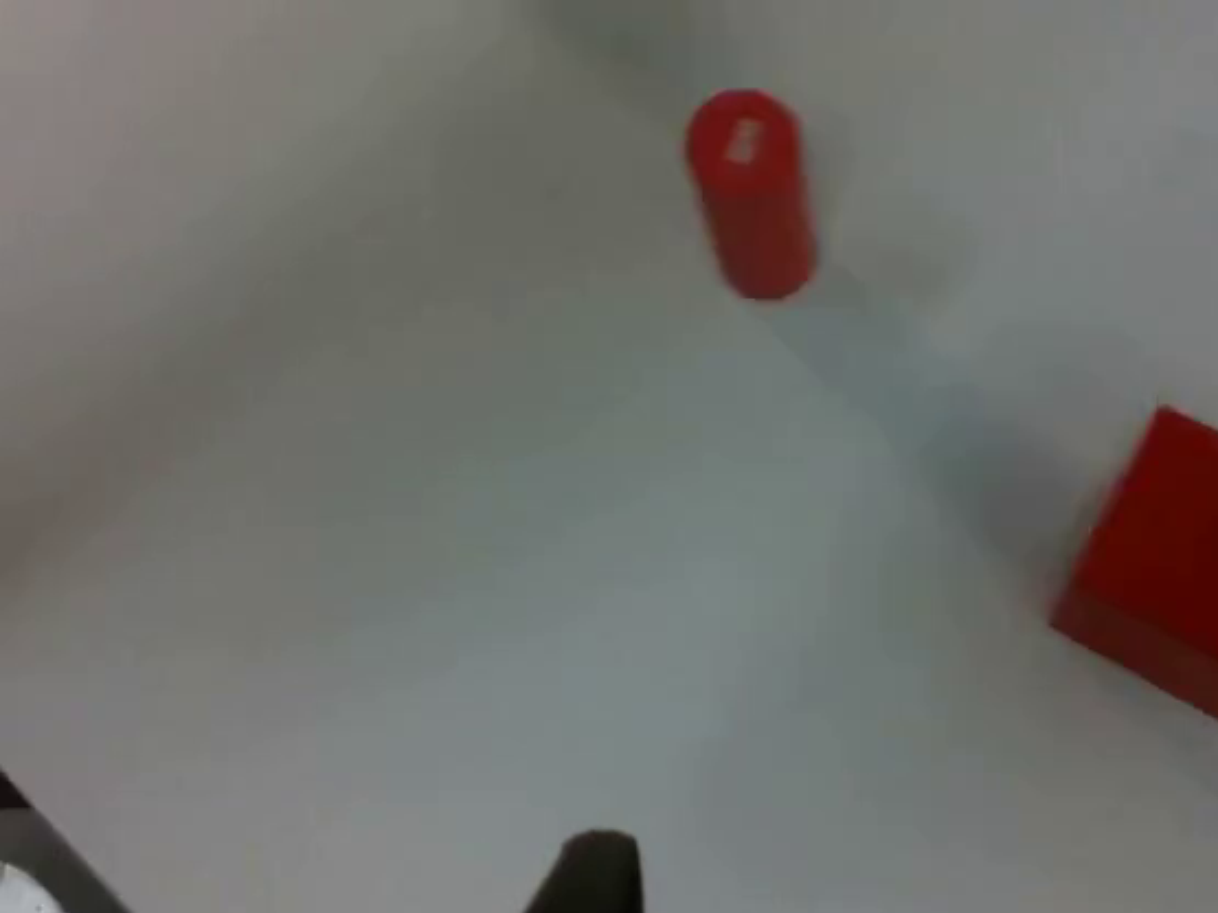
Operator: Hey, how wide's the cylinder at x=751, y=192 (millimetres)? Format: JSON
Robot: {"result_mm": 28}
